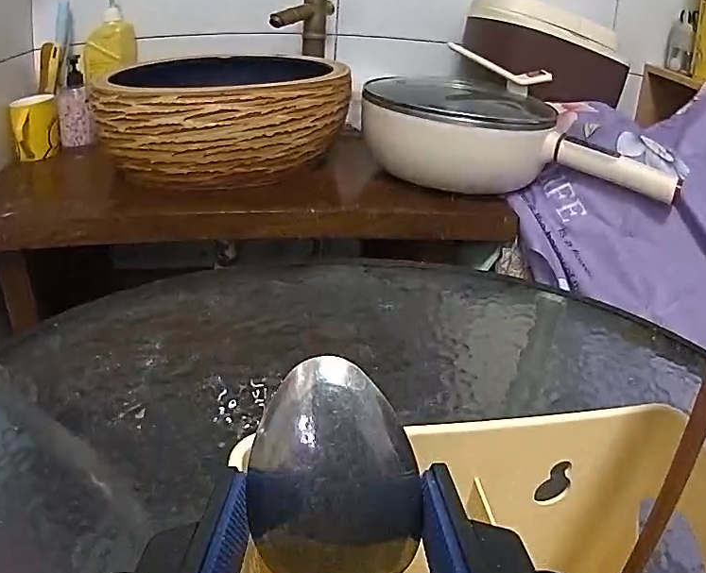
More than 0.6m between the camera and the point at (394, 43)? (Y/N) Y
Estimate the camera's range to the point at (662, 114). roughly 112.1cm
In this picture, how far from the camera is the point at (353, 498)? roughly 10.6cm
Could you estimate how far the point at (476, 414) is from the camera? roughly 40.3cm
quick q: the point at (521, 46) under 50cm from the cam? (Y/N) N
